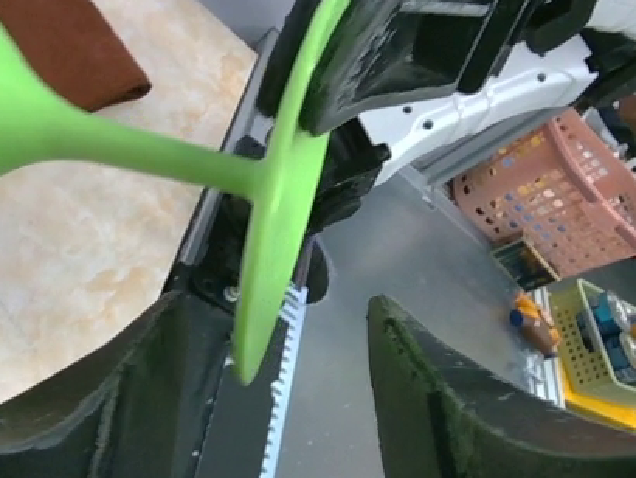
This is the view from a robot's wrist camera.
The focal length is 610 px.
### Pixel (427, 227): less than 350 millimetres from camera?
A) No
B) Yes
A) No

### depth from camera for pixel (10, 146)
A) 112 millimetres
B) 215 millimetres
A) 112 millimetres

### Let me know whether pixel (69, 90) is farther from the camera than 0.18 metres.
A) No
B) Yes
B) Yes

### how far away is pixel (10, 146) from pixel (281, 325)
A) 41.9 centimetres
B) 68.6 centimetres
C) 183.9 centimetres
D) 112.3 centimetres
A) 41.9 centimetres

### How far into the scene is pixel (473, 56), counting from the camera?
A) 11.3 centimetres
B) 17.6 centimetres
B) 17.6 centimetres

